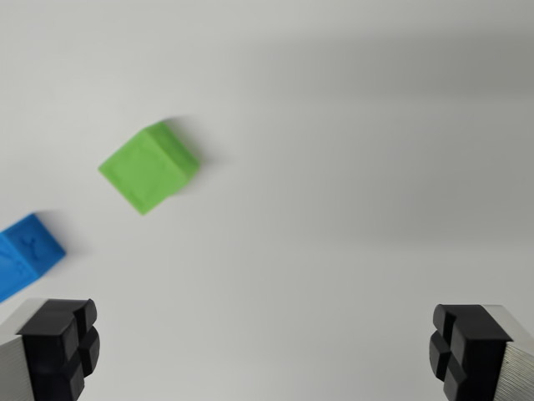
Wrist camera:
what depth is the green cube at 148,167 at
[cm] 35.5 cm
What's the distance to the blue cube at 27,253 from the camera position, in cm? 38.7 cm
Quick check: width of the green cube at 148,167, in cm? 7.8 cm
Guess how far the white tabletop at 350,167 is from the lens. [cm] 40.2 cm
